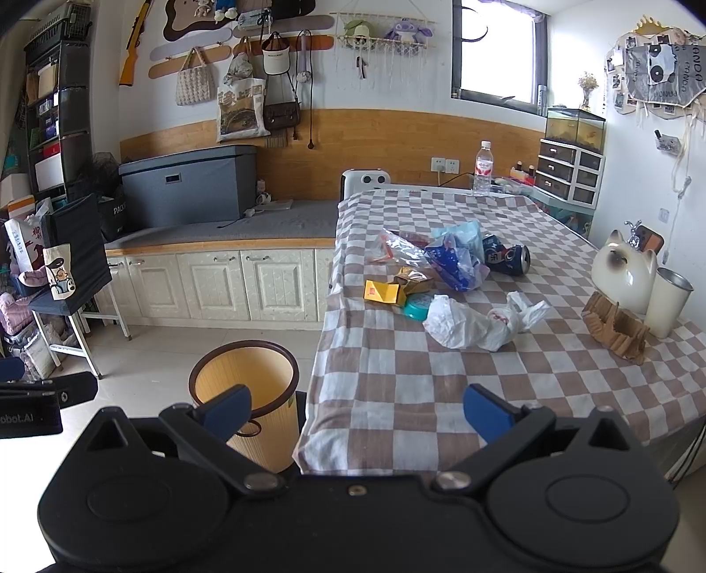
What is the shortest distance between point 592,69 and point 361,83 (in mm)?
1303

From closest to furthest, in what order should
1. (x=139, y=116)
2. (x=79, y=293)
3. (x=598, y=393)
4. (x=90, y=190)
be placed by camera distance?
(x=598, y=393) → (x=79, y=293) → (x=90, y=190) → (x=139, y=116)

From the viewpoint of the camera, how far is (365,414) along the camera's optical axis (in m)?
0.29

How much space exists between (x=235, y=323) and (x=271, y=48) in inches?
60.33

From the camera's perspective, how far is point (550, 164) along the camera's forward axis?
1377 millimetres

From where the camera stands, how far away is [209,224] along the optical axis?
4.939 ft

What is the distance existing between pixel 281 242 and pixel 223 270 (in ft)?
1.12

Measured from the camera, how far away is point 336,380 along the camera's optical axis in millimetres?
329

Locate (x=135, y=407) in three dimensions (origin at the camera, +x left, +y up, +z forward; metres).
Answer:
(0.974, -0.440, 1.128)

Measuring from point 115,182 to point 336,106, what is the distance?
1325 mm

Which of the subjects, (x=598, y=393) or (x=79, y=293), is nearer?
(x=598, y=393)

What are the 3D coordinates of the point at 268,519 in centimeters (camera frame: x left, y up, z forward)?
(1.6, -3.6, 4.6)

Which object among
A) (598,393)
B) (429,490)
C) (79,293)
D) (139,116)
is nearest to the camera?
(429,490)

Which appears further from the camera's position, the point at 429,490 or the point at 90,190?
the point at 90,190

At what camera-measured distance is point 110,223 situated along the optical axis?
1.31m

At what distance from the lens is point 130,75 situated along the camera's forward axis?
1327 mm

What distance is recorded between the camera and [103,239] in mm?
1233

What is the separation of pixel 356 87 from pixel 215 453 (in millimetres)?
1920

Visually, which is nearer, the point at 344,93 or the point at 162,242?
the point at 162,242

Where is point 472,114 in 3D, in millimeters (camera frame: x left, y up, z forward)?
(-650, 1118, 1605)

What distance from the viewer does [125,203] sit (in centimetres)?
142.4

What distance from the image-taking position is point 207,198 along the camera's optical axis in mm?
1467

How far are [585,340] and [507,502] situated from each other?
1.457 ft
